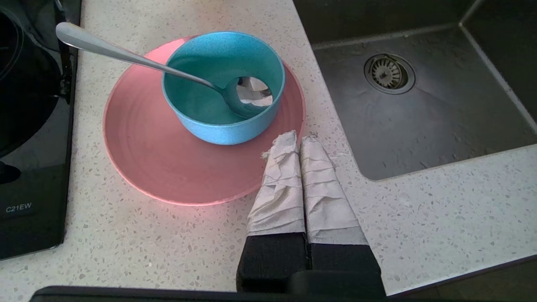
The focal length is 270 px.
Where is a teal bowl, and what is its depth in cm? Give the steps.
Position in the image: (220, 55)
Endpoints: (208, 142), (235, 32)
Size in the image = √((235 − 208)² + (142 − 32)²) = 113 px
Real size ≈ 12.0 cm
Depth = focal length × real size ÷ size in the image = 270 × 12.0 ÷ 113 = 28.7 cm
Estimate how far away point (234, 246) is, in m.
0.248
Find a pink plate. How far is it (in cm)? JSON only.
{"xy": [187, 171], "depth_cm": 26.6}
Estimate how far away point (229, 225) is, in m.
0.255
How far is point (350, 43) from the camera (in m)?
0.666
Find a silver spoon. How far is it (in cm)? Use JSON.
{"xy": [246, 95], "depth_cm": 27.4}
